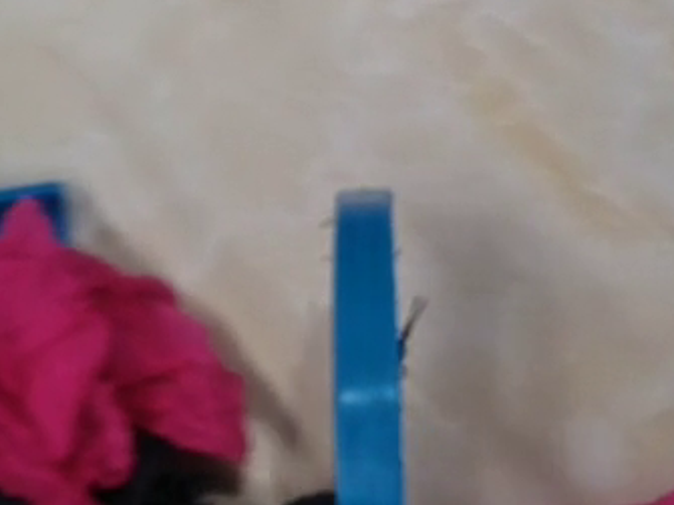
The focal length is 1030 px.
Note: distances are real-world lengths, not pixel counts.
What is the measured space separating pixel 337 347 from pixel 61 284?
0.089 metres

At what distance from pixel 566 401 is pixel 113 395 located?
3.76 inches

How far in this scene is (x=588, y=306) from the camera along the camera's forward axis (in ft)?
0.738

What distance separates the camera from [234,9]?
0.241 metres

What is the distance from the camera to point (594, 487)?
21.1 centimetres

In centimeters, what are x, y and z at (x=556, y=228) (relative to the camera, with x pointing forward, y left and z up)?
(23.0, -5.0, 0.5)

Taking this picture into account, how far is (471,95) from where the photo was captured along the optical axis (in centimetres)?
23.9

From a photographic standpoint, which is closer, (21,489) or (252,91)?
(21,489)

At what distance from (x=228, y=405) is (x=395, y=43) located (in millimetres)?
99

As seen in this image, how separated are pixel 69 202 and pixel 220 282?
0.038 meters

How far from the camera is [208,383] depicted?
0.639 feet

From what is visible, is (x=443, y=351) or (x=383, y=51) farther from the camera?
(x=383, y=51)

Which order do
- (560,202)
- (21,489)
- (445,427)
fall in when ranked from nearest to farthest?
(21,489) → (445,427) → (560,202)

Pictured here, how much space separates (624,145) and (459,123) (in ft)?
0.133

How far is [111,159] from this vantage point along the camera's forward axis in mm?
225

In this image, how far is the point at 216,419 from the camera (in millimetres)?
193

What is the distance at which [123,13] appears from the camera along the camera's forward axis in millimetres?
237

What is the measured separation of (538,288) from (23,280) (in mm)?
110

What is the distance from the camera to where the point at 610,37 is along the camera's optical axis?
0.250m

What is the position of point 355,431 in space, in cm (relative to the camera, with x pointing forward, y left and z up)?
(11.4, -0.2, -2.0)

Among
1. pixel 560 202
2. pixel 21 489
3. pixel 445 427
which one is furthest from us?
pixel 560 202

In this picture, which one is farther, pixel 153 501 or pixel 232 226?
pixel 232 226

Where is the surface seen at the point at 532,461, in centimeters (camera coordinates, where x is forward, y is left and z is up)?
(21.2, -4.1, -4.4)
